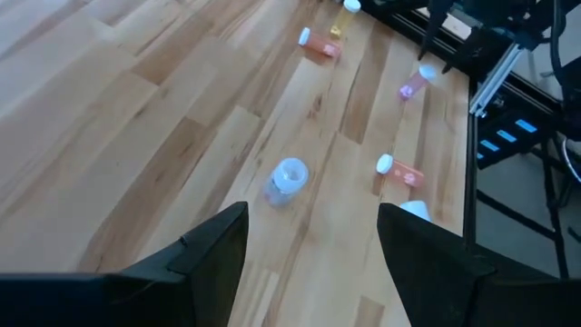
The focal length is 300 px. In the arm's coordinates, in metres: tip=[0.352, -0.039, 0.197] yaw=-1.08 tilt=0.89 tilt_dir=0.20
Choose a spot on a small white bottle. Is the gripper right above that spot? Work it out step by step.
Small white bottle: at (287, 181)
Where the gripper would land: (230, 282)
Gap right in the image ≈ 0.037 m
Gap up in the image ≈ 0.088 m
Image right, in the arm's axes = (cos(yaw), sin(yaw)) = (cos(-1.08), sin(-1.08)) = (0.471, -0.882)
Image up, in the arm's axes = (-sin(yaw), cos(yaw)) = (0.882, 0.471)
Move = gap right · image right + gap up · image up = 0.037 · (0.471, -0.882) + 0.088 · (0.882, 0.471) = (0.095, 0.009) m
Target = tip + move = (0.352, -0.039) + (0.095, 0.009) = (0.447, -0.030) m
Distance to move = √(0.095² + 0.009²) = 0.095 m
Lined up (within 0.02 m)? 0.095 ≥ 0.02, so no
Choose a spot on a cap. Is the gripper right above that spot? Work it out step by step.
Cap: at (386, 159)
Where the gripper would land: (230, 282)
Gap right in the image ≈ 0.191 m
Gap up in the image ≈ 0.163 m
Image right, in the arm's axes = (cos(yaw), sin(yaw)) = (cos(-1.08), sin(-1.08)) = (0.471, -0.882)
Image up, in the arm's axes = (-sin(yaw), cos(yaw)) = (0.882, 0.471)
Move = gap right · image right + gap up · image up = 0.191 · (0.471, -0.882) + 0.163 · (0.882, 0.471) = (0.234, -0.092) m
Target = tip + move = (0.352, -0.039) + (0.234, -0.092) = (0.586, -0.131) m
Distance to move = √(0.234² + (-0.092)²) = 0.251 m
Lined up (within 0.02 m)? 0.251 ≥ 0.02, so no
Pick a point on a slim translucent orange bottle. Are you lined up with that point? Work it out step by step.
Slim translucent orange bottle: at (311, 40)
Where the gripper would land: (230, 282)
Gap right in the image ≈ 0.087 m
Gap up in the image ≈ 0.356 m
Image right, in the arm's axes = (cos(yaw), sin(yaw)) = (cos(-1.08), sin(-1.08)) = (0.471, -0.882)
Image up, in the arm's axes = (-sin(yaw), cos(yaw)) = (0.882, 0.471)
Move = gap right · image right + gap up · image up = 0.087 · (0.471, -0.882) + 0.356 · (0.882, 0.471) = (0.355, 0.091) m
Target = tip + move = (0.352, -0.039) + (0.355, 0.091) = (0.707, 0.052) m
Distance to move = √(0.355² + 0.091²) = 0.366 m
Lined up (within 0.02 m)? 0.366 ≥ 0.02, so no
